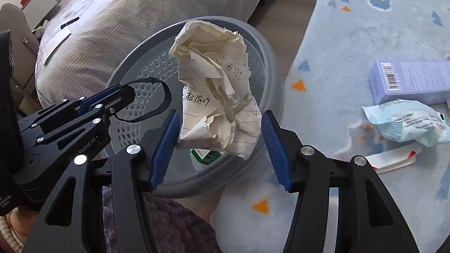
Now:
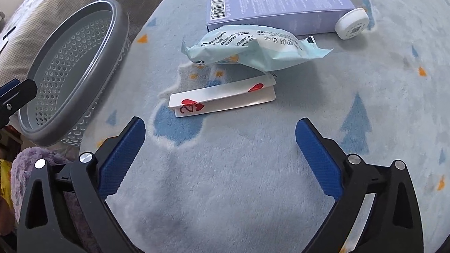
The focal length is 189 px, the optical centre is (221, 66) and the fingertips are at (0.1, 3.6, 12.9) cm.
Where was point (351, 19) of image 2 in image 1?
out of view
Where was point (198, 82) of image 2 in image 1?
[367, 145]
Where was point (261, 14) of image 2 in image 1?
[419, 90]
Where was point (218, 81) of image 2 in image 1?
[381, 145]
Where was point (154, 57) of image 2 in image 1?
[319, 111]
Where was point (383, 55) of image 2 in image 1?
out of view
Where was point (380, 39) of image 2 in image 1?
out of view
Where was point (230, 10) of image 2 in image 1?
[399, 81]
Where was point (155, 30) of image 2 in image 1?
[312, 77]
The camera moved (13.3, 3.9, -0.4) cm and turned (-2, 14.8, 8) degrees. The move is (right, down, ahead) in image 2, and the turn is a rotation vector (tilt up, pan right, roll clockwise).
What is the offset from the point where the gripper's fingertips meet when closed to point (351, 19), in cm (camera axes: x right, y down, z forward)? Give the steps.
In image 1: out of view, so can't triangulate
Depth ≈ 13.8 cm
Right of the camera ≈ 11.9 cm
Down from the camera ≈ -4.3 cm
Offset = (right, down, depth) − fingertips = (11.9, -4.3, 13.8) − (0.1, 3.6, 12.9) = (11.8, -7.9, 0.9) cm
Between the fingers? no
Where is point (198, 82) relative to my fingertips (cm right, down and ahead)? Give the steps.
In image 1: (367, 145)
Lens distortion: too large to triangulate
Depth ≈ 17.0 cm
Right of the camera = (x − centre x) × depth ÷ focal length = (198 − 221) × 17.0 ÷ 189 = -2.1 cm
Down from the camera = (y − centre y) × depth ÷ focal length = (82 − 66) × 17.0 ÷ 189 = 1.4 cm
Offset = (right, down, depth) − fingertips = (-2.1, 1.4, 17.0) − (0.1, 3.6, 12.9) = (-2.2, -2.2, 4.1) cm
Between the fingers? no
